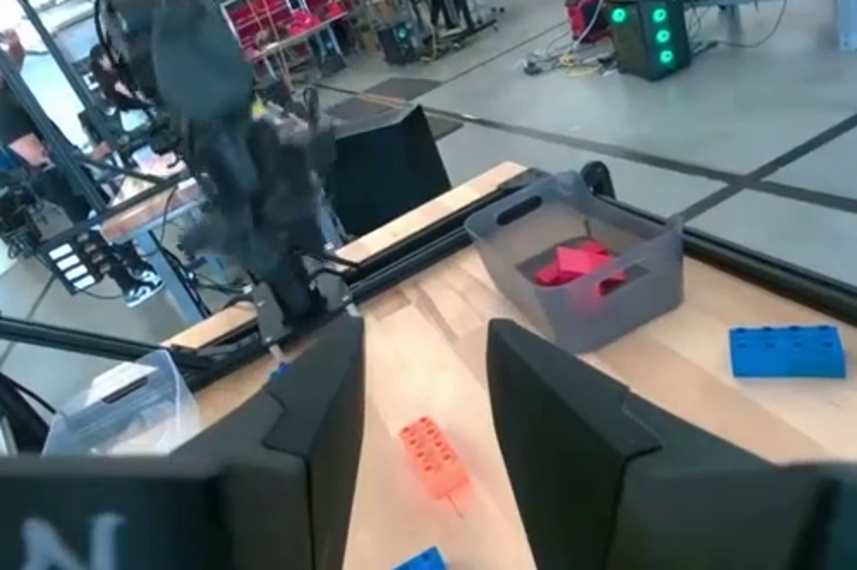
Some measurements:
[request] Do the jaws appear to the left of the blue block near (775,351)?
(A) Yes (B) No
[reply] (A)
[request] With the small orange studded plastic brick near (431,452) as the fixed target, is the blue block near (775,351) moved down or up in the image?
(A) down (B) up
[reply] (A)
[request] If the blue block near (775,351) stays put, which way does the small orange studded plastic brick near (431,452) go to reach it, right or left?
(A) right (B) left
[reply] (A)
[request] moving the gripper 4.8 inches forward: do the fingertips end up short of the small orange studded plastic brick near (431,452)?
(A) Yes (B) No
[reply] (A)
